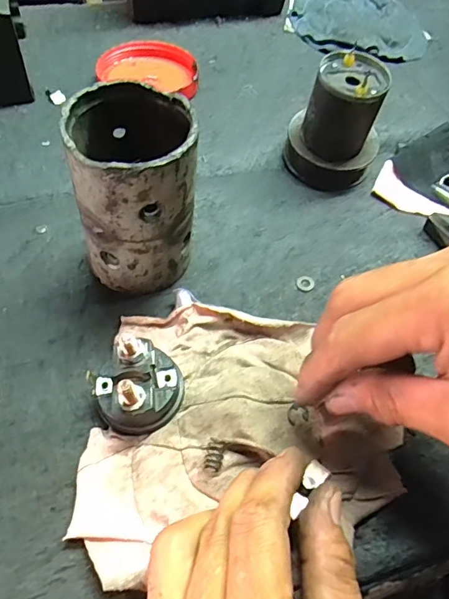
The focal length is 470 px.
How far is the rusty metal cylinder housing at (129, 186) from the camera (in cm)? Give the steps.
Endpoints: (129, 81), (129, 293)
True size ≈ 12.3 cm
Size in pixels = 293 - 81 = 212 px
Depth = focal length × true size / size in pixels = 470 × 12.3 / 212 = 27.3 cm
